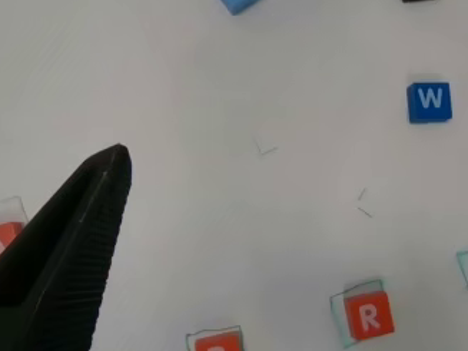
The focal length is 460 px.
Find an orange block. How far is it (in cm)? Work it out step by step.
Position in the image: (369, 318)
Opposite edges: (364, 294), (374, 337)
Size in pixels = √((374 − 364)² + (337 − 294)²) = 44 px
Real size ≈ 3.1 cm
Depth = focal length × real size / size in pixels = 460 × 3.1 / 44 = 32.4 cm
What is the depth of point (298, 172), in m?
0.356
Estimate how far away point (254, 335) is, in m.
0.337
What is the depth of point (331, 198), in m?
0.357
